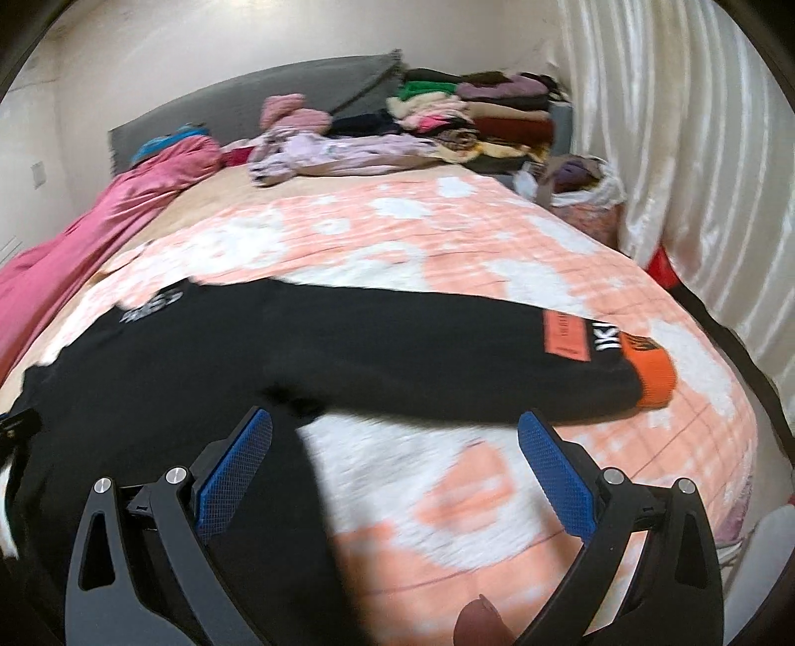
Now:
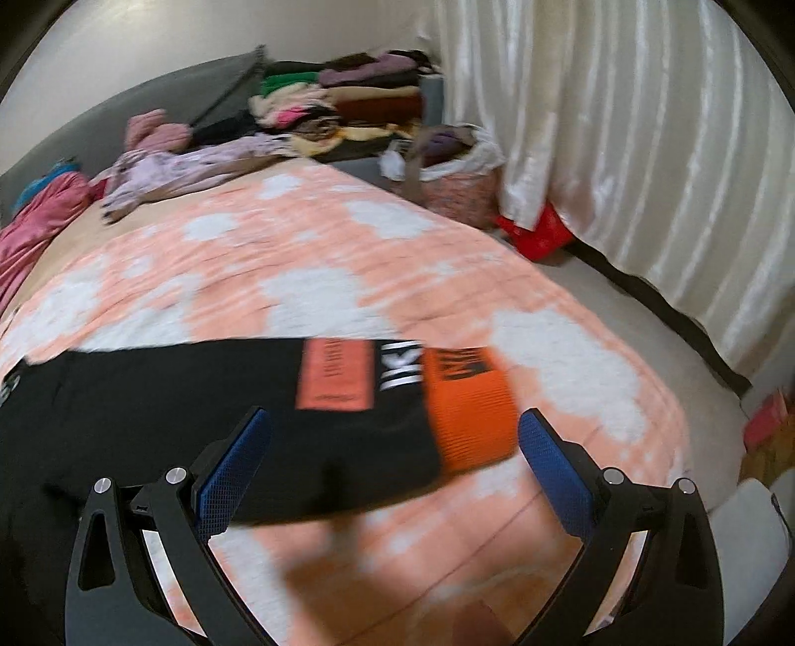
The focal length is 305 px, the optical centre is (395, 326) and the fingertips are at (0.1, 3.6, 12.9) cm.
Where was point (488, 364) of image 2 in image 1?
[654, 346]
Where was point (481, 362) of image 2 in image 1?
[651, 344]
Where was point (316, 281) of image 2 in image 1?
[532, 271]
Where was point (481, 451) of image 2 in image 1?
[655, 395]
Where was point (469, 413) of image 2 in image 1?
[649, 371]
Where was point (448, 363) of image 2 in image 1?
[632, 341]
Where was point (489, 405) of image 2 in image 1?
[660, 368]
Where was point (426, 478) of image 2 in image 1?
[625, 408]
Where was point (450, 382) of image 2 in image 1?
[636, 351]
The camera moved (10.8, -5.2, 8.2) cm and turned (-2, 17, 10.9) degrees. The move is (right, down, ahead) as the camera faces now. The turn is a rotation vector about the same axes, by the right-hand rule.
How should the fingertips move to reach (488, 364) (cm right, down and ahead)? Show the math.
Same point in image 1: (654, 346)
Lens distortion: too large to triangulate
Depth ≈ 18.2 cm
Right of the camera ≈ 5.8 cm
Down from the camera ≈ 2.3 cm
Offset = (right, down, depth) − fingertips = (5.8, 2.3, 18.2) − (0.1, 3.6, 12.9) = (5.7, -1.3, 5.3) cm
Is that point where the fingertips would close? no
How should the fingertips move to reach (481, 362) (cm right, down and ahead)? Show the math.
Same point in image 1: (651, 344)
Lens distortion: too large to triangulate
Depth ≈ 18.4 cm
Right of the camera = (x − centre x) × depth ÷ focal length = (481 − 395) × 18.4 ÷ 305 = 5.2 cm
Down from the camera = (y − centre y) × depth ÷ focal length = (362 − 326) × 18.4 ÷ 305 = 2.2 cm
Offset = (right, down, depth) − fingertips = (5.2, 2.2, 18.4) − (0.1, 3.6, 12.9) = (5.1, -1.4, 5.5) cm
Is that point where the fingertips would close? no
